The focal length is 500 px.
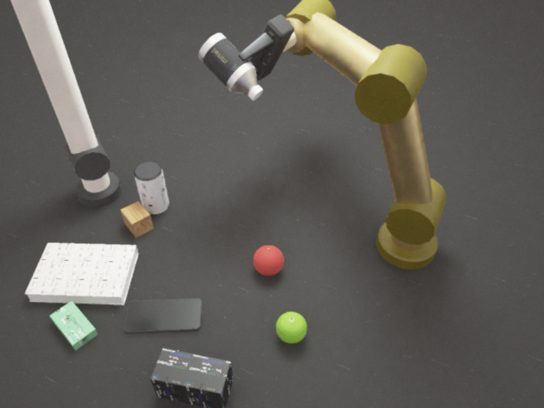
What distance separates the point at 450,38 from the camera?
6.126ft

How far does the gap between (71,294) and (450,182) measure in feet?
3.157

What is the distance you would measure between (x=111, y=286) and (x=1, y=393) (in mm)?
274

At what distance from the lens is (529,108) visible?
1.553m

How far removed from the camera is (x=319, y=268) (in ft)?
3.682

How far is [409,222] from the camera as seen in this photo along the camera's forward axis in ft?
3.387

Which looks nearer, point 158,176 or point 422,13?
point 158,176

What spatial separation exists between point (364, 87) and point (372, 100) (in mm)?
29

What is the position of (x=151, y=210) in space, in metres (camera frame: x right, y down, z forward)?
(-0.295, 0.016, 1.221)

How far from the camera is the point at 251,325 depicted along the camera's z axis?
1.019 m

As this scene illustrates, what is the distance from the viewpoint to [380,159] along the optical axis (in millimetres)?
1385

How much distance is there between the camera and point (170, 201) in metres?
1.269

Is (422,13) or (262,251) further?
(422,13)

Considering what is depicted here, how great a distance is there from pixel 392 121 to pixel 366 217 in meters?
0.385

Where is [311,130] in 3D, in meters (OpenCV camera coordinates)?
(0.116, -0.217, 1.477)

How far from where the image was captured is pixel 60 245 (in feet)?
3.707

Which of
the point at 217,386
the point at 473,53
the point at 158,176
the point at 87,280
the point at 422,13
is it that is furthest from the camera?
the point at 422,13

